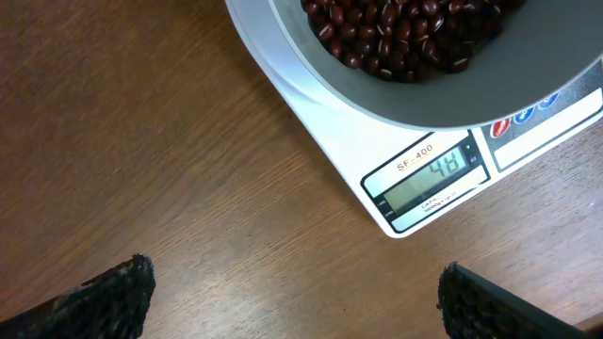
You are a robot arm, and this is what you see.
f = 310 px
Along the camera's optical axis, how much farther is the scale at (329, 141) than the bowl at (528, 89) in m?
Answer:
0.061 m
Based on this photo, what's the distance between the bowl at (528, 89) and the scale at (329, 141) in m?
Answer:
0.088 m
Along the viewing direction, how far away is the point at (127, 242) in m?
Answer:
0.209 m
